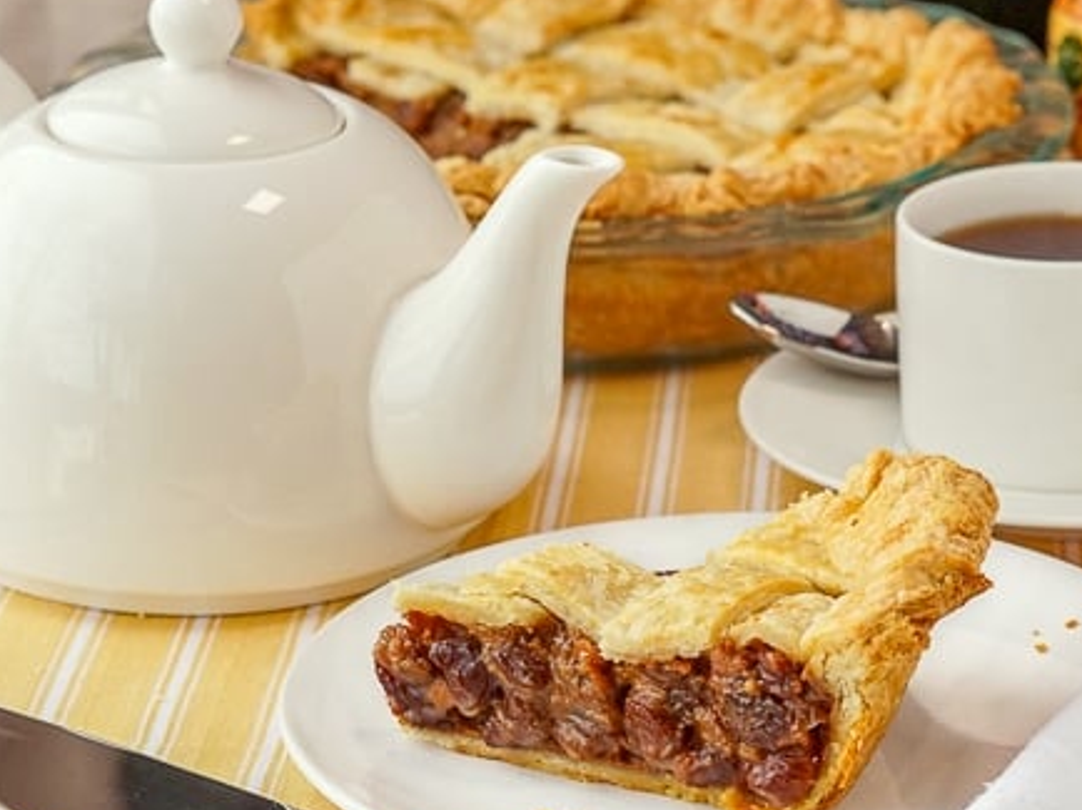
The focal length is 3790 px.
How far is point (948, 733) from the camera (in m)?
0.751
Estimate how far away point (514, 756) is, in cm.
74.6
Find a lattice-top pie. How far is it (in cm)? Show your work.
Position in the image: (634, 71)
Endpoints: (253, 26), (1015, 115)
Size in pixels = √((1015 - 253)² + (115 - 26)²) = 767 px
Real size ≈ 22.8 cm
Depth = focal length × real size / size in pixels = 3790 × 22.8 / 767 = 112.7 cm
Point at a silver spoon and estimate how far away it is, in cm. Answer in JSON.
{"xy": [881, 327], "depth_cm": 93.4}
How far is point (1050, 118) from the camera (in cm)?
105.3
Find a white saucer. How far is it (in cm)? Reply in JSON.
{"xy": [868, 419], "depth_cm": 90.4}
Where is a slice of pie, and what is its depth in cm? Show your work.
Position in the image: (704, 646)
Endpoints: (395, 711), (988, 581)
Size in pixels = √((988 - 395)² + (711 - 581)²) = 607 px
Real size ≈ 11.9 cm
Depth = focal length × real size / size in pixels = 3790 × 11.9 / 607 = 74.3 cm
